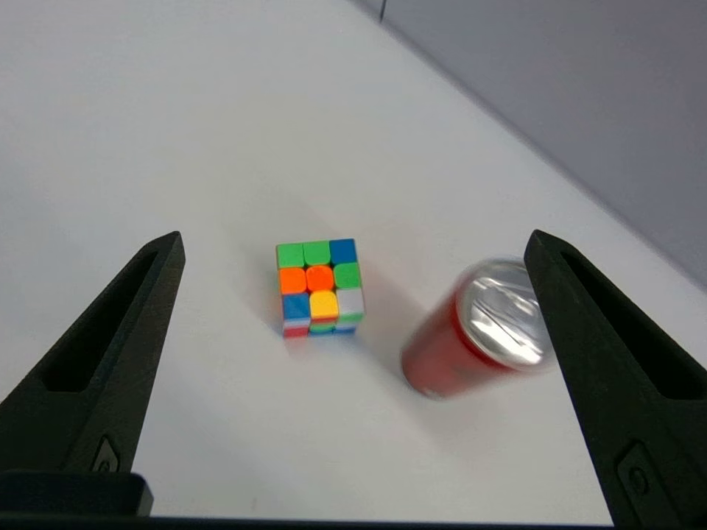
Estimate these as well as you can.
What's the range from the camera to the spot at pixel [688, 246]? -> 47.2 cm.
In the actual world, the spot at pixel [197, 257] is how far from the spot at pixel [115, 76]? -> 23.2 cm.
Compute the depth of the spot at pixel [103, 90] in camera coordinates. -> 46.4 cm.
